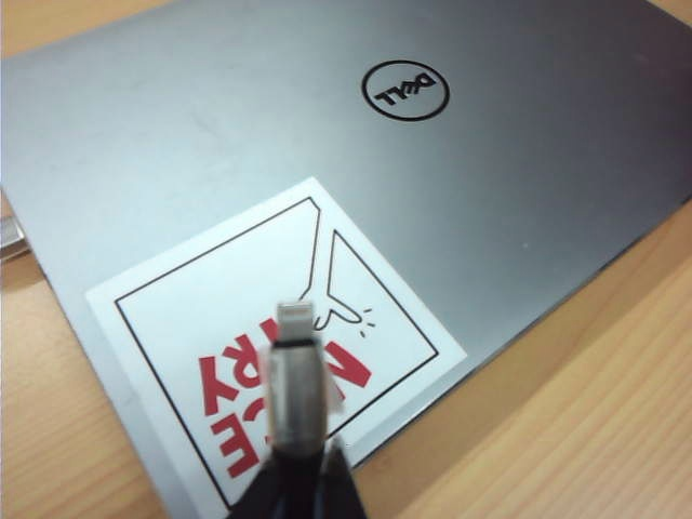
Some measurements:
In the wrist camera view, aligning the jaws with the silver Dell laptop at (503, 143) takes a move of seventy-one millimetres to the right and twenty-one millimetres up.
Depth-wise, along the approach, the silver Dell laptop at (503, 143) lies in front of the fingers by one hundred forty-four millimetres.
